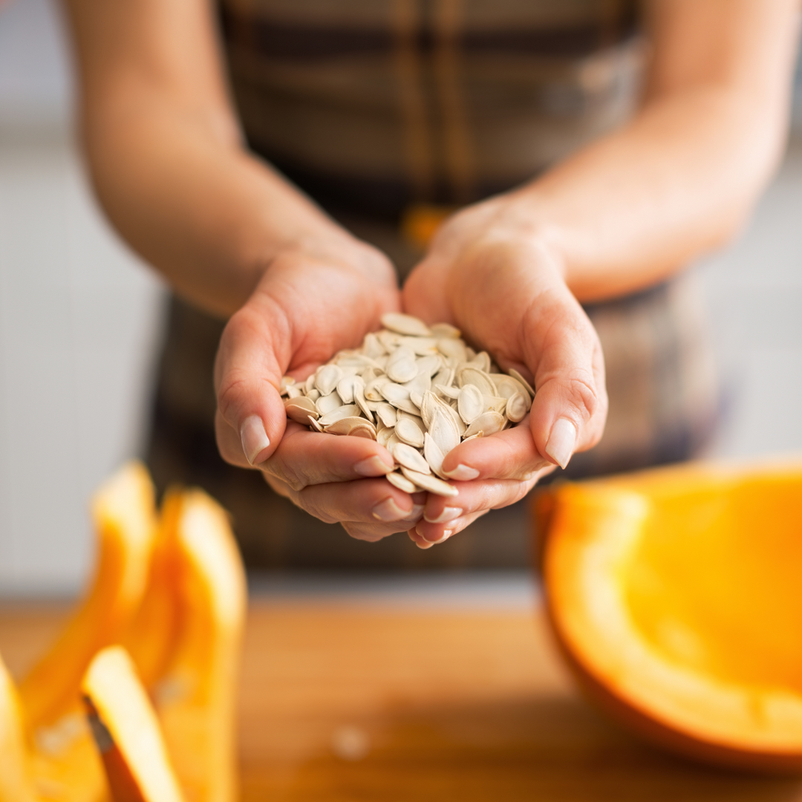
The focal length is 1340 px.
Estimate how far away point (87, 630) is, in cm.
59.6
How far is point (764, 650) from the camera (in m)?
0.617
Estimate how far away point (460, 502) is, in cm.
42.7
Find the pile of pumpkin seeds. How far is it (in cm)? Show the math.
Location: (411, 397)
Opposite edges: (281, 392), (529, 402)
Span in the image = sqrt((529 - 281)**2 + (402 - 392)**2) = 248 px
True span ~ 9.0 cm
Depth = focal length * true span / span in the image = 1340 * 9.0 / 248 = 48.6 cm
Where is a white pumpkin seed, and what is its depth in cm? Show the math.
Location: (430, 483)
Opposite edges: (401, 471), (458, 494)
Span in the image = sqrt((458 - 401)**2 + (494 - 471)**2) = 61 px
True span ~ 2.0 cm
Depth = focal length * true span / span in the image = 1340 * 2.0 / 61 = 43.9 cm
